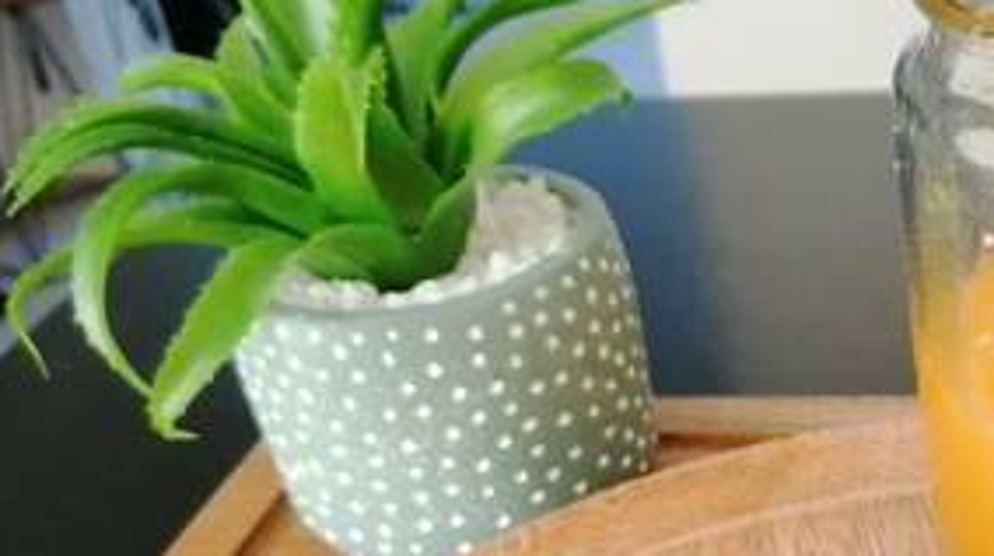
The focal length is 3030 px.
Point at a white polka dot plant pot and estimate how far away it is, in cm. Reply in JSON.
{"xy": [456, 400], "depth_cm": 58.4}
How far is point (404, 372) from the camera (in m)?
0.576
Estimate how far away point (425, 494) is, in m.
0.597
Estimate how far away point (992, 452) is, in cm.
52.1
